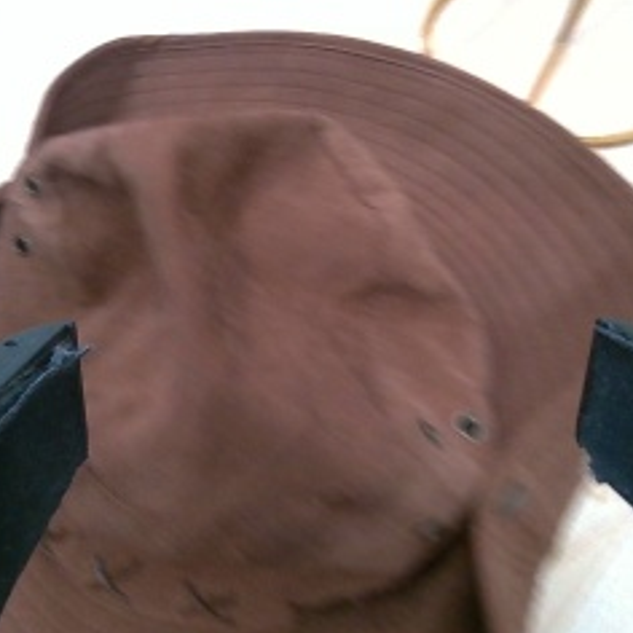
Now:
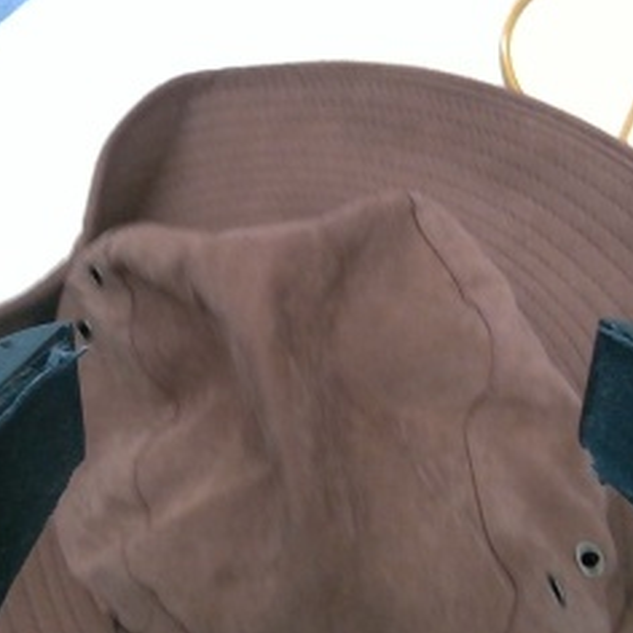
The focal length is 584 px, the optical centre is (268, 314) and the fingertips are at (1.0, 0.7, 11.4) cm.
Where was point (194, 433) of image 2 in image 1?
[112, 311]
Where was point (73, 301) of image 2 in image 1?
[12, 215]
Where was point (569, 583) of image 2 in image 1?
[449, 437]
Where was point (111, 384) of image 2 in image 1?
[44, 294]
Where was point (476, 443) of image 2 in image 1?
[368, 324]
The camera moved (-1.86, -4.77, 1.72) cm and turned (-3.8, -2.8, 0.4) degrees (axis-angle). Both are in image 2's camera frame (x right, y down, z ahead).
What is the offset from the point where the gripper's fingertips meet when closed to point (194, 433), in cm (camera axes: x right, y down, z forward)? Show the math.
Same point in image 1: (112, 311)
Lens distortion: small
Corrected for the turn = (112, 311) rotated by (3.8, 2.8, -0.4) degrees = (142, 273)
Parallax in y = 273 - 433 = -160 px
Pixels from centre = 273 - 314 = -41 px
Depth = (focal length * move down - pixels from centre * move ahead) / parallax = (584 * (-4.77) - (-41) * 1.72) / (-160) = (-2785.68 - (-70.52)) / (-160) = -2715.16 / (-160) = 17.0 cm
Right of the camera = (x - centre x) * depth / focal length = (194 - 268) * 17.0 / 584 = -2.2 cm
Down from the camera = (y - centre y) * depth / focal length = (433 - 314) * 17.0 / 584 = 3.5 cm
From the fingertips = (right, down, depth) - fingertips = (-2.2, 3.5, 17.0) - (1.0, 0.7, 11.4) = (-3.2, 2.8, 5.6) cm
If I closed now, would that point be between the fingertips? no
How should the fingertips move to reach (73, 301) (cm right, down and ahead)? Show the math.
Same point in image 1: (12, 215)
Lens distortion: small
Corrected for the turn = (12, 215) rotated by (3.8, 2.8, -0.4) degrees = (41, 179)
Parallax in y = 179 - 301 = -122 px
Pixels from centre = 179 - 314 = -135 px
Depth = (focal length * move down - pixels from centre * move ahead) / parallax = (584 * (-4.77) - (-135) * 1.72) / (-122) = (-2785.68 - (-232.2)) / (-122) = -2553.48 / (-122) = 20.9 cm
Right of the camera = (x - centre x) * depth / focal length = (73 - 268) * 20.9 / 584 = -7.0 cm
Down from the camera = (y - centre y) * depth / focal length = (301 - 314) * 20.9 / 584 = -0.5 cm
From the fingertips = (right, down, depth) - fingertips = (-7.0, -0.5, 20.9) - (1.0, 0.7, 11.4) = (-8.0, -1.2, 9.5) cm
If I closed now, would that point be between the fingertips? no
